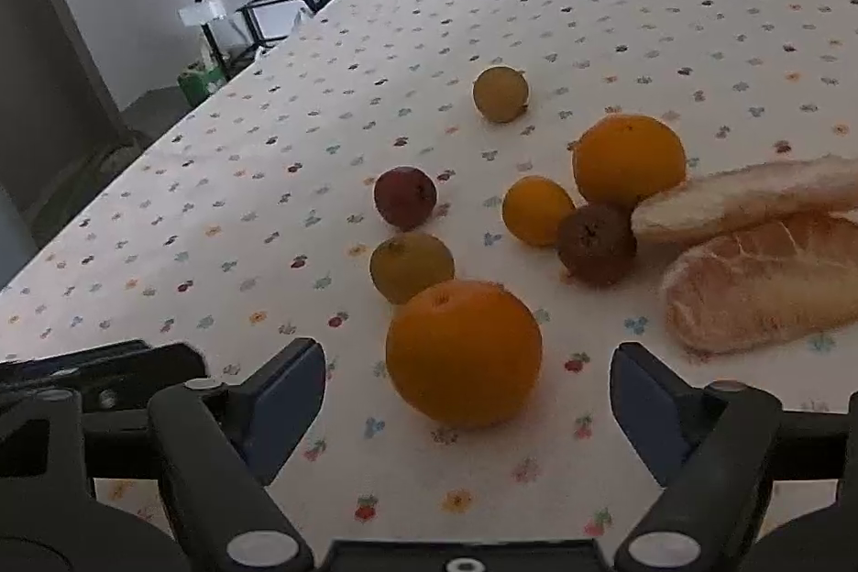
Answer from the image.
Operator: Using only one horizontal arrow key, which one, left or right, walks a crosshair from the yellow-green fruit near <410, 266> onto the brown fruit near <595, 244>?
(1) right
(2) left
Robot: (1) right
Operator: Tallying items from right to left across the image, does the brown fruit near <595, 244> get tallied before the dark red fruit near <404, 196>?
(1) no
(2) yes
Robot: (2) yes
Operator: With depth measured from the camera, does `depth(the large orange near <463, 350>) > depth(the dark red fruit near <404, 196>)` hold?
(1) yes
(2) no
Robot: (2) no
